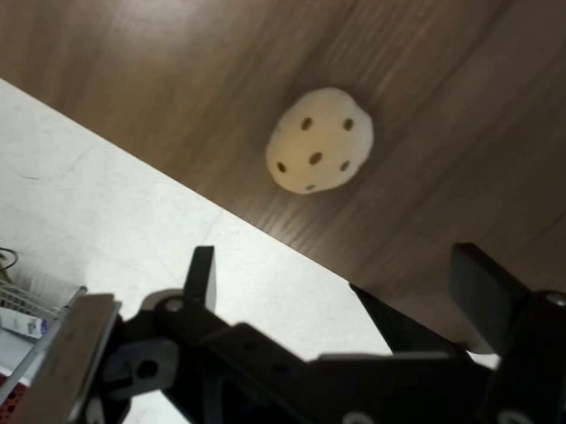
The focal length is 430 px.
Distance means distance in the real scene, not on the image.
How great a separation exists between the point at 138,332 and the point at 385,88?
0.16 meters

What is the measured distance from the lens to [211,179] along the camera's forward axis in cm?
25.4

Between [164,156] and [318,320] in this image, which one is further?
[318,320]

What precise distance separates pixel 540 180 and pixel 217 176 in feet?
0.56

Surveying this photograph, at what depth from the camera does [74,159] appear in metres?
1.04

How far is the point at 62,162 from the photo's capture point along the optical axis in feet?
3.46

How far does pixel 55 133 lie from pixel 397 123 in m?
1.01

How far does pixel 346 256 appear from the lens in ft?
0.88

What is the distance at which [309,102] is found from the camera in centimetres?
20.2

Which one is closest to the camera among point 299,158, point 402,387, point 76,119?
point 402,387

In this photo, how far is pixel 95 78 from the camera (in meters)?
0.23

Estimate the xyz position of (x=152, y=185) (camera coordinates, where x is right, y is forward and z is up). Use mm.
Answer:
(-322, 1050, 65)

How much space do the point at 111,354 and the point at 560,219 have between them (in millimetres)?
232

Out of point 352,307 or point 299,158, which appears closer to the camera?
point 299,158

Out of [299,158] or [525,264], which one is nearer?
[299,158]

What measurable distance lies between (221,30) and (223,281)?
3.299ft

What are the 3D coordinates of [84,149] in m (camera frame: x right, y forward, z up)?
(-0.480, 1.025, 0.151)

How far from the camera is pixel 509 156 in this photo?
0.22 metres

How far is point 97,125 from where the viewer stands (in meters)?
0.25

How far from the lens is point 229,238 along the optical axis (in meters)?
1.09

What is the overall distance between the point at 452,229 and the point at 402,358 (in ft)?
0.54

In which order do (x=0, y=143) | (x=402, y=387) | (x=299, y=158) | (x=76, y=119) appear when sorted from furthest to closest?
(x=0, y=143)
(x=76, y=119)
(x=299, y=158)
(x=402, y=387)

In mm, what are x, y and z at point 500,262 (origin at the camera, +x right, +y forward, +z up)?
(124, 253, -29)
